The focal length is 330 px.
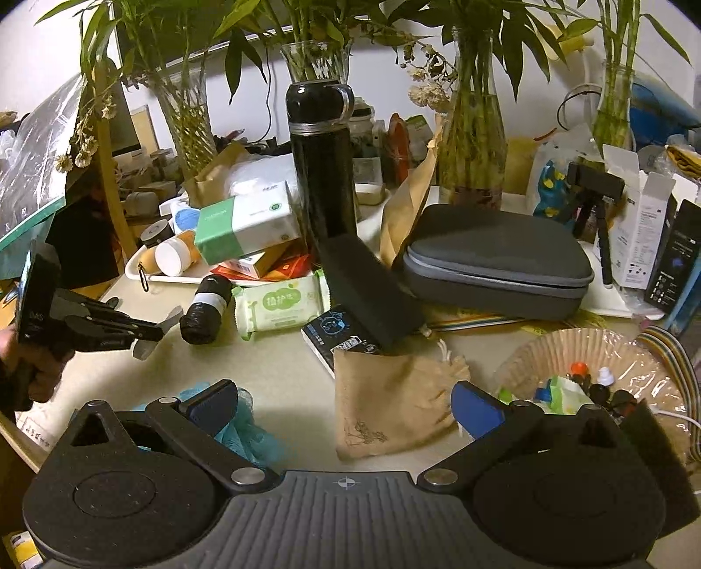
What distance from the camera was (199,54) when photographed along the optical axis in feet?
1.283

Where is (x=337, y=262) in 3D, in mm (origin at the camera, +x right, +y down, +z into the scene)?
(-10, -44, 344)

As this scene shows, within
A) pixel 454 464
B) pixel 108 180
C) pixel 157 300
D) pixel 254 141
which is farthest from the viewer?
pixel 254 141

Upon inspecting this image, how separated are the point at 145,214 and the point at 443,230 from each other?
0.901m

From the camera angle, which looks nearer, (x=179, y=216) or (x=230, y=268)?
(x=230, y=268)

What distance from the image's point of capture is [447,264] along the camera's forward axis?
304 millimetres

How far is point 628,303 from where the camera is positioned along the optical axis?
0.325m

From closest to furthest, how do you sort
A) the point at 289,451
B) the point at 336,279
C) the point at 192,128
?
the point at 289,451 → the point at 336,279 → the point at 192,128

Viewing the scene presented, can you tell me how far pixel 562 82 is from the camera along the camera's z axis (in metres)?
0.600

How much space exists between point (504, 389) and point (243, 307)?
0.931 feet

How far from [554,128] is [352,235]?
0.785 metres

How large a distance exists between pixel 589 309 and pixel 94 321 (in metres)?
0.559

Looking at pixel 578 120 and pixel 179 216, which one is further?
pixel 578 120

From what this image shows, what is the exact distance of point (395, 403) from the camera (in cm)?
27.6

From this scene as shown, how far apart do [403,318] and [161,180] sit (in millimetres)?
1073

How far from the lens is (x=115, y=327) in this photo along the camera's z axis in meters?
0.282

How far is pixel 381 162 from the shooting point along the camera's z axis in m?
0.735

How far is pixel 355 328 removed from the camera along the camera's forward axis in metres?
0.321

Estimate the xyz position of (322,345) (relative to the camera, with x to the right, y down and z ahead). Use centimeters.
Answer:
(-2.4, 3.9, 31.3)

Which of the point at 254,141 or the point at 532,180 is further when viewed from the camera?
the point at 254,141

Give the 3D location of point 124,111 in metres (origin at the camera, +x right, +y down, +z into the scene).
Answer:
(-0.595, -0.515, 0.612)

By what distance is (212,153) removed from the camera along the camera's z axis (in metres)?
0.524

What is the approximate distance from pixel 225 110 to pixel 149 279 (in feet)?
2.684
